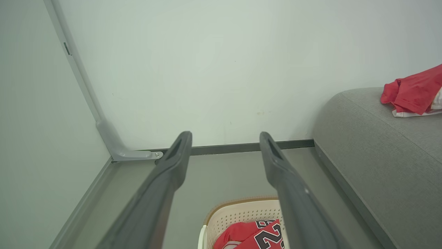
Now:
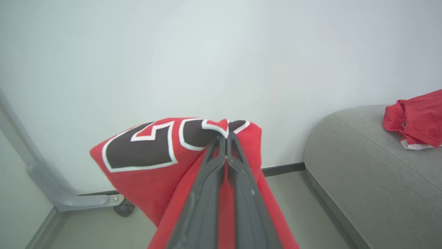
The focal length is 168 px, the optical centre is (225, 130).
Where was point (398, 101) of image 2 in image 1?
[396, 80]
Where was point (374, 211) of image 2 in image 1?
[365, 168]
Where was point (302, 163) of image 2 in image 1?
[312, 138]
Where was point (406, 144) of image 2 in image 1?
[395, 112]
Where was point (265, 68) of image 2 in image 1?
[281, 51]
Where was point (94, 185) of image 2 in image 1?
[140, 144]
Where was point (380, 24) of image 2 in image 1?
[387, 13]
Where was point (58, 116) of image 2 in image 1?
[121, 85]
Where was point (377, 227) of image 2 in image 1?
[366, 180]
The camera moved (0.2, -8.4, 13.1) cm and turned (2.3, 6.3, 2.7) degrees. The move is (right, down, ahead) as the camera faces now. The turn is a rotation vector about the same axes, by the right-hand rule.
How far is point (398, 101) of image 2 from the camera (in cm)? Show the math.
Match in image 1: (396, 80)
Lens distortion: too large to triangulate
Estimated depth: about 44.3 cm
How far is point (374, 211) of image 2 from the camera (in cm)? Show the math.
Match in image 1: (365, 168)
Lens distortion: too large to triangulate
Estimated depth: about 38.9 cm
